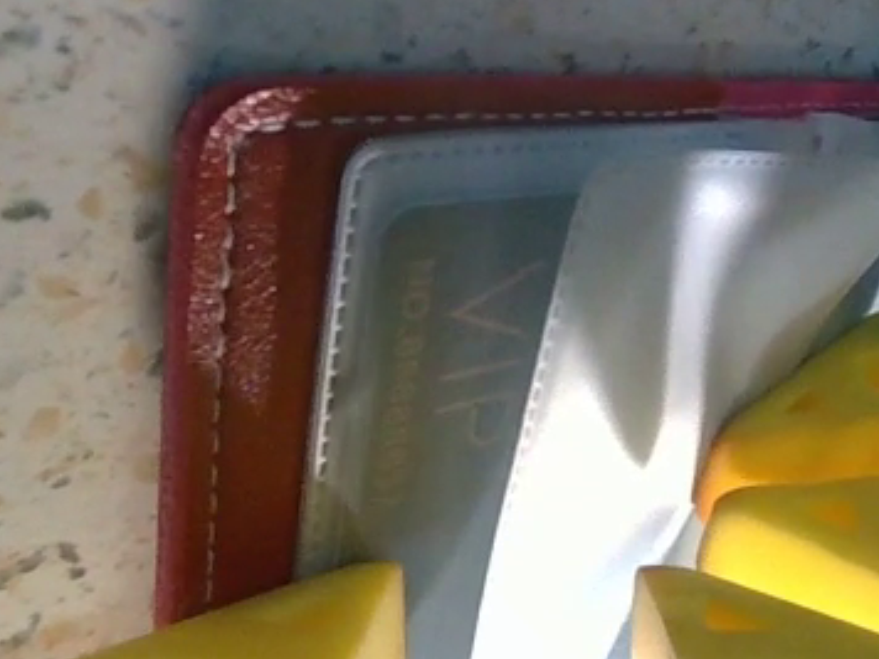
1. In this image, is the red card holder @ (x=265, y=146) less than 7 centimetres from the tips of the fingers? Reply YES or NO.
YES.
